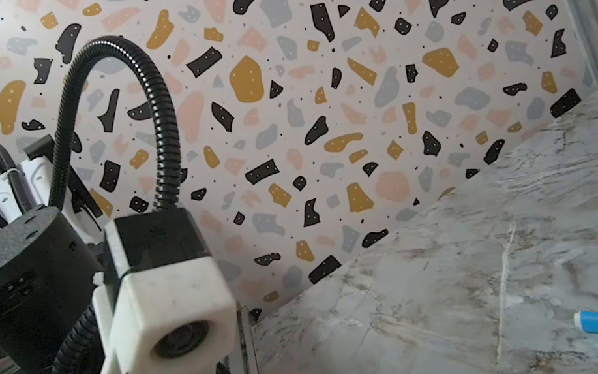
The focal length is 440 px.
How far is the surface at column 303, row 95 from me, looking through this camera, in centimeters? 70.3cm
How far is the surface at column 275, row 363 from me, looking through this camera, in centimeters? 56.5cm
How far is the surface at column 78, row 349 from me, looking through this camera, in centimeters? 17.5cm
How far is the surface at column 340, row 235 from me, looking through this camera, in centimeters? 75.1cm
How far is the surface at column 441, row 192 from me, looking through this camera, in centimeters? 77.4cm
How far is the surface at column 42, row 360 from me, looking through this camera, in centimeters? 20.4cm
